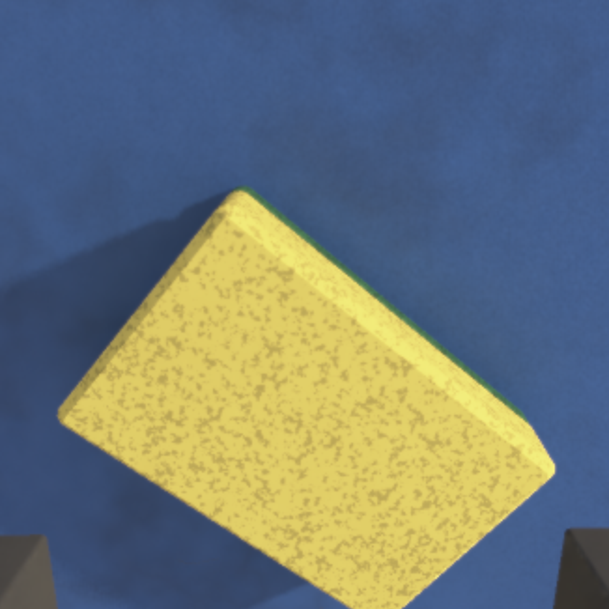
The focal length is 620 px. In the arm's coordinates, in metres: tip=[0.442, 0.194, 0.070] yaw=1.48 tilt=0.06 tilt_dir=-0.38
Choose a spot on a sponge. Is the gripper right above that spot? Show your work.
Sponge: at (307, 413)
Going straight down, the gripper lands at: (314, 453)
Error right in the picture ≈ -0.002 m
Error up in the picture ≈ 0.009 m
Picture right, in the arm's axes = (cos(yaw), sin(yaw)) = (cos(1.48), sin(1.48)) = (0.091, 0.996)
Picture up, in the arm's axes = (-sin(yaw), cos(yaw)) = (-0.996, 0.091)
Move = error right · picture right + error up · picture up = -0.002 · (0.091, 0.996) + 0.009 · (-0.996, 0.091) = (-0.009, -0.001) m
New position = tip + move = (0.442, 0.194) + (-0.009, -0.001) = (0.433, 0.193) m
Length of the move = √((-0.009)² + (-0.001)²) = 0.009 m
Lined up (within 0.02 m)? 0.009 < 0.02, so yes
